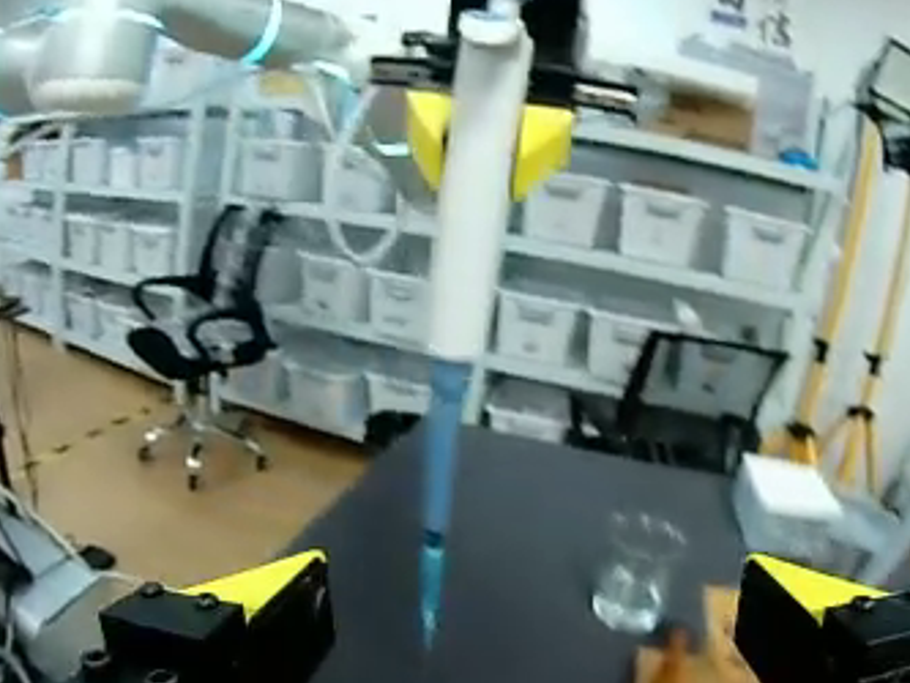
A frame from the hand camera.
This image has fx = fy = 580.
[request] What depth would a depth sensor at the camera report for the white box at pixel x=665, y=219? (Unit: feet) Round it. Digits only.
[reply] 6
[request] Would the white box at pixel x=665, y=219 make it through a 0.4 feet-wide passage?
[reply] no
